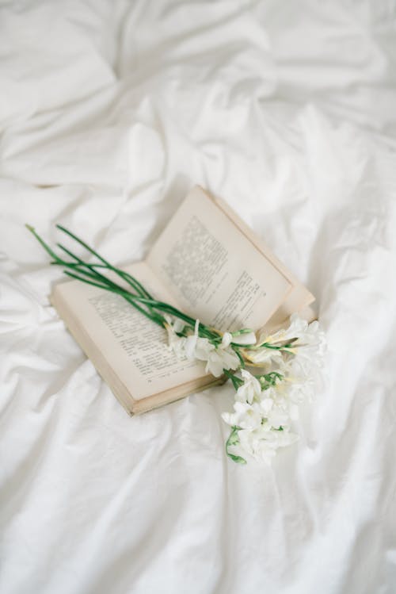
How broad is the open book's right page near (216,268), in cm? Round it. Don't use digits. eleven centimetres
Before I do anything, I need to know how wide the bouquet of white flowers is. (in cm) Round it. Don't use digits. fifteen centimetres
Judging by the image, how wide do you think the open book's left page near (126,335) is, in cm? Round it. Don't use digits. eleven centimetres
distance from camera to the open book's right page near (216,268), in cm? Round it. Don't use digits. one hundred two centimetres
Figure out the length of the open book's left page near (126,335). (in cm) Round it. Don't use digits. seventeen centimetres
